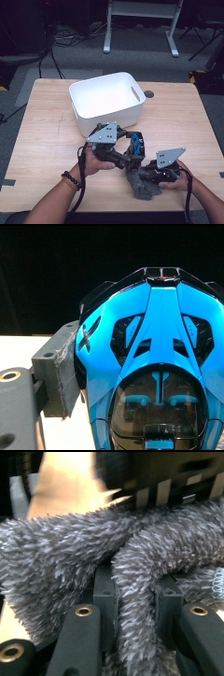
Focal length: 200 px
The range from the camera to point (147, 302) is seventy-three millimetres.
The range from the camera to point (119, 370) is seventy-eight millimetres.
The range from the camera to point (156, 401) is seventy-eight millimetres.
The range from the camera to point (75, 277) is one thousand thirty-two millimetres.
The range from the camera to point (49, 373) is seventy-nine millimetres.
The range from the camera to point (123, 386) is seventy-eight millimetres.
